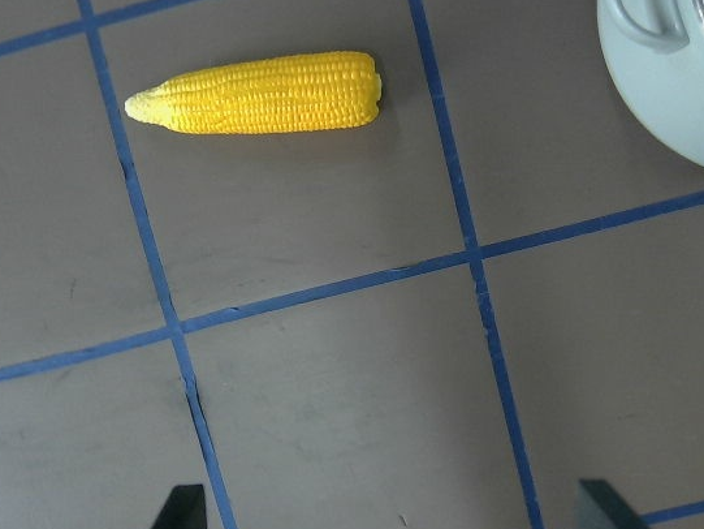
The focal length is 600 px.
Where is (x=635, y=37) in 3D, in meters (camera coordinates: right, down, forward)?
(0.154, -0.123, 0.331)

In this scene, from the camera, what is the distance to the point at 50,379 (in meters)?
0.477

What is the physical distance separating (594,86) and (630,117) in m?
0.036

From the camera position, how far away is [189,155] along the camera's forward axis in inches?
18.16

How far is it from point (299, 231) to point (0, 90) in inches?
10.01

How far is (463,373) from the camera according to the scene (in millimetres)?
470

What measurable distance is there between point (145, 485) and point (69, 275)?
18.0 centimetres

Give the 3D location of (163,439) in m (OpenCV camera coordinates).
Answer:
(-0.152, 0.141, 0.479)

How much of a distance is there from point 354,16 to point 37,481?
1.466 ft

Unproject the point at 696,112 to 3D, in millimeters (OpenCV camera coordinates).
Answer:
(205, -90, 363)

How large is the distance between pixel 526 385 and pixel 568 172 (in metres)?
0.165

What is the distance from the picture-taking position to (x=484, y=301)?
46.5cm

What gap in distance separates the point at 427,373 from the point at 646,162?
0.228 meters

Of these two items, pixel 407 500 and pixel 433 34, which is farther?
pixel 407 500

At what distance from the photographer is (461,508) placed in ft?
1.572

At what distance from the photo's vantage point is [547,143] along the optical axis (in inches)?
17.89

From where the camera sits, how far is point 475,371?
1.541ft

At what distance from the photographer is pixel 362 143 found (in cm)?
45.8

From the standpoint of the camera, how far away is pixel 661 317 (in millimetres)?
463
